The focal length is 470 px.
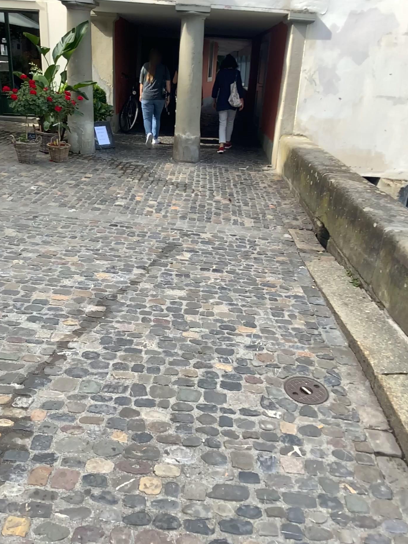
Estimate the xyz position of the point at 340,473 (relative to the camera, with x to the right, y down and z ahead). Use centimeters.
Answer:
(56, 83, 195)

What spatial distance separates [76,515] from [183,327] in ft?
4.57

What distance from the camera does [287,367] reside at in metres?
2.63

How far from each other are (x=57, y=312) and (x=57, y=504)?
142 centimetres

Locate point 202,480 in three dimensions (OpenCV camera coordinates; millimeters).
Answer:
(-4, 815, 1853)

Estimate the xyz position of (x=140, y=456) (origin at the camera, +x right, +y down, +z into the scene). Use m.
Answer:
(-0.26, 0.75, 1.93)

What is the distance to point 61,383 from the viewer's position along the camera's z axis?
7.53 feet

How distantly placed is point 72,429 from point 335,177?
3819 mm

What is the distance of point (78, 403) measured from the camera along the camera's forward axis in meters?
2.18

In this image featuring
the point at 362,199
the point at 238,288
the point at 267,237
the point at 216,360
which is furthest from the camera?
the point at 267,237

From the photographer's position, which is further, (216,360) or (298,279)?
(298,279)

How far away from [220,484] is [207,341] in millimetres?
1041

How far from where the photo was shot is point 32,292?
3.12 m

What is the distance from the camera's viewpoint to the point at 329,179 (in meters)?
4.86

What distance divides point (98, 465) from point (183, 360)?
0.82m

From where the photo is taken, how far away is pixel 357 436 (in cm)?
217

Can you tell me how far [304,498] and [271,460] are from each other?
0.68 feet

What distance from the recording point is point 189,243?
4.29m

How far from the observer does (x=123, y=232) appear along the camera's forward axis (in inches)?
172

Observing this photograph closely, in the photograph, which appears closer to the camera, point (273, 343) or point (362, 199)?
point (273, 343)

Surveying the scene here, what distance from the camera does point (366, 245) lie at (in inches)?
145

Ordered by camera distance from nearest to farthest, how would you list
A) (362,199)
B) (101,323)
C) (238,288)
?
(101,323) → (238,288) → (362,199)

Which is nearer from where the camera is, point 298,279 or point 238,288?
point 238,288
